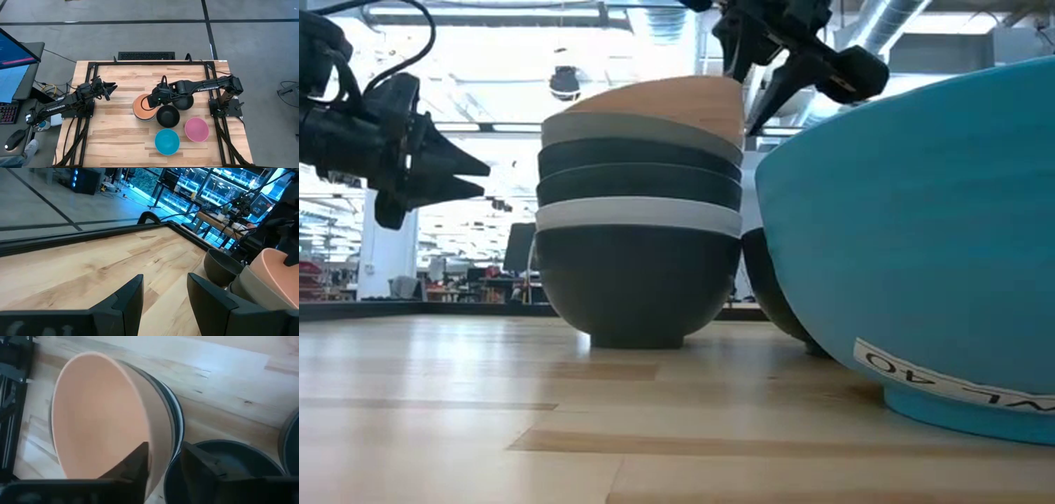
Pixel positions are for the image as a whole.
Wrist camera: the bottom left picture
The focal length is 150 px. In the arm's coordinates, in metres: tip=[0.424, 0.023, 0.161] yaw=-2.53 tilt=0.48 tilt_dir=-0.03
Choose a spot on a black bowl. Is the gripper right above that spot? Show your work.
Black bowl: pixel (243, 459)
Where the gripper would land: (193, 423)
Error right in the image: about 0.077 m
Error up in the image: about -0.048 m
Image right, in the arm's axes = (cos(yaw), sin(yaw)) = (cos(-2.53), sin(-2.53)) = (-0.819, -0.574)
Image up, in the arm's axes = (-sin(yaw), cos(yaw)) = (0.574, -0.819)
Move = error right * image right + error up * image up = 0.077 * (-0.819, -0.574) + (-0.048) * (0.574, -0.819) = (-0.091, -0.005) m
Goal = tip + move = (0.424, 0.023) + (-0.091, -0.005) = (0.333, 0.018) m
Distance to move = sqrt((-0.091)^2 + (-0.005)^2) = 0.091 m
Lined up (within 0.02 m)? 0.091 >= 0.02, so no
